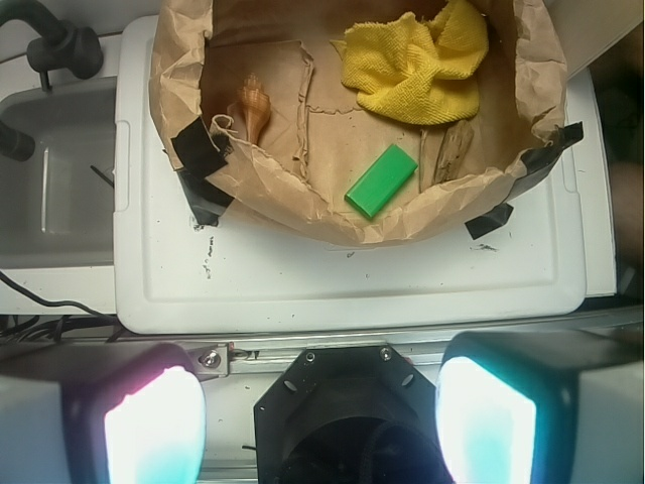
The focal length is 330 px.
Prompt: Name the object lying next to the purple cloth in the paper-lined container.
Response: The cloth is yellow; a green block is near it.

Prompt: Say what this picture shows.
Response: A gripper is positioned in front of a brown paper-lined container holding a few small objects, set on a white surface next to a grey sink.

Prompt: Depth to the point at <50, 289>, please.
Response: 28.7 cm

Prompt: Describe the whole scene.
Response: A crumpled brown paper-lined container with black tape on its edge holds a yellow cloth, a green block, a shell-like object and a piece of something that looks like wood. It rests on a white plastic surface, with a grey sink and a dark faucet to the left. Parts of a gripper with two brightly glowing pads fill the bottom of the view.

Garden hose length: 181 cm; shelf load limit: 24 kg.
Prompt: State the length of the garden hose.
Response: The garden hose is 181 cm long.

